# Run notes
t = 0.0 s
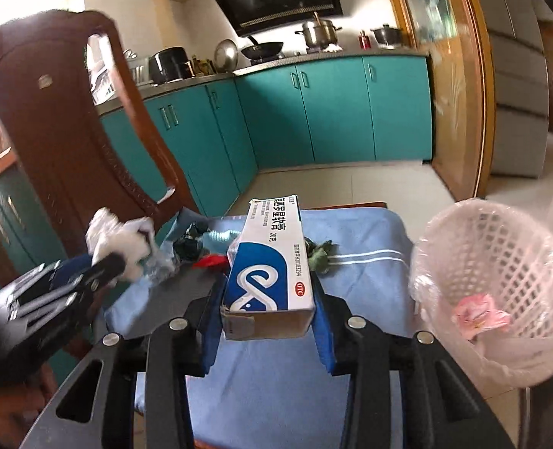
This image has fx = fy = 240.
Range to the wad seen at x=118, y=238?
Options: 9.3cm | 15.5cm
15.5cm
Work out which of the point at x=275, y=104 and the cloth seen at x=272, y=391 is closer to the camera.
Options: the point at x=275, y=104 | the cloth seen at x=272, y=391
the cloth seen at x=272, y=391
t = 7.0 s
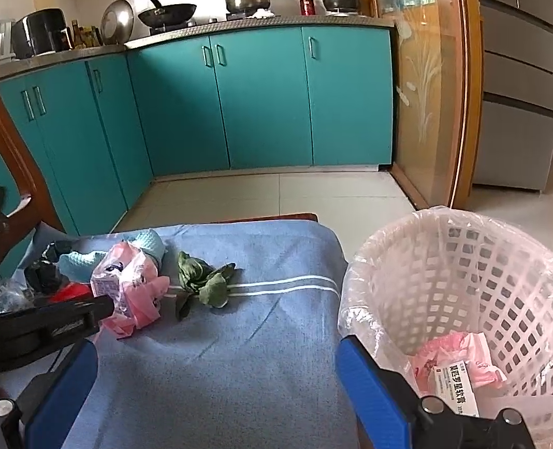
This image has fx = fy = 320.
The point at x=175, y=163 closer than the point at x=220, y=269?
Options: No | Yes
No
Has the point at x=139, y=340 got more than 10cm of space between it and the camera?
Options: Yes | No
Yes
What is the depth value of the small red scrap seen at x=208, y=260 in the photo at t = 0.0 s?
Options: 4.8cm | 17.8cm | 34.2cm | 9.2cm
34.2cm
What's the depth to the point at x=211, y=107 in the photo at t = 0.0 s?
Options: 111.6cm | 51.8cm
111.6cm
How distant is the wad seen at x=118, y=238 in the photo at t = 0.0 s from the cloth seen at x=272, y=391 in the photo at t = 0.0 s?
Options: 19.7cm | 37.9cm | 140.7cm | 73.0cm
19.7cm
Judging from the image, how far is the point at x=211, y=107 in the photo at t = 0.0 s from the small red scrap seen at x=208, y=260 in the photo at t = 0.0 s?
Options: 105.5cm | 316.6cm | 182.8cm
105.5cm
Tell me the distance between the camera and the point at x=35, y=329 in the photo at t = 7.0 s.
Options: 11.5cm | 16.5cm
11.5cm
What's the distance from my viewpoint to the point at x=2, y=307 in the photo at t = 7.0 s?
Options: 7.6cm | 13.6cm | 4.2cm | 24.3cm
24.3cm
